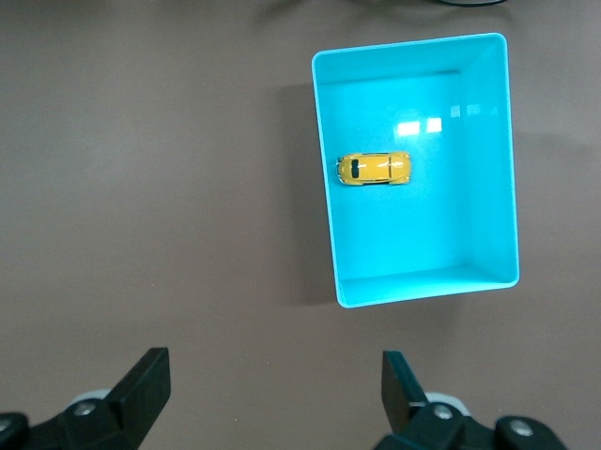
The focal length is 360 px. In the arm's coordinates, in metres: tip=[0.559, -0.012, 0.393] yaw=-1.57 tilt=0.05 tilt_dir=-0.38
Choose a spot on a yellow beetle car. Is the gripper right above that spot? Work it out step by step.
Yellow beetle car: pixel (373, 169)
Spot straight below the gripper: (288, 247)
Offset right in the image ≈ 0.121 m
Offset up in the image ≈ 0.116 m
Image right, in the arm's axes = (cos(yaw), sin(yaw)) = (cos(-1.57), sin(-1.57)) = (0.001, -1.000)
Image up, in the arm's axes = (-sin(yaw), cos(yaw)) = (1.000, 0.001)
Move = offset right × image right + offset up × image up = 0.121 × (0.001, -1.000) + 0.116 × (1.000, 0.001) = (0.116, -0.121) m
Goal = tip + move = (0.559, -0.012) + (0.116, -0.121) = (0.675, -0.133) m
Distance to move = √(0.116² + (-0.121)²) = 0.168 m
Lined up (within 0.02 m)? 0.168 ≥ 0.02, so no
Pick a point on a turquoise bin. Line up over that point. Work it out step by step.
Turquoise bin: pixel (510, 178)
Spot straight below the gripper: (288, 247)
Offset right in the image ≈ 0.274 m
Offset up in the image ≈ 0.097 m
Image right, in the arm's axes = (cos(yaw), sin(yaw)) = (cos(-1.57), sin(-1.57)) = (0.001, -1.000)
Image up, in the arm's axes = (-sin(yaw), cos(yaw)) = (1.000, 0.001)
Move = offset right × image right + offset up × image up = 0.274 × (0.001, -1.000) + 0.097 × (1.000, 0.001) = (0.097, -0.274) m
Goal = tip + move = (0.559, -0.012) + (0.097, -0.274) = (0.656, -0.286) m
Distance to move = √(0.097² + (-0.274)²) = 0.291 m
Lined up already (within 0.02 m)? 0.291 ≥ 0.02, so no
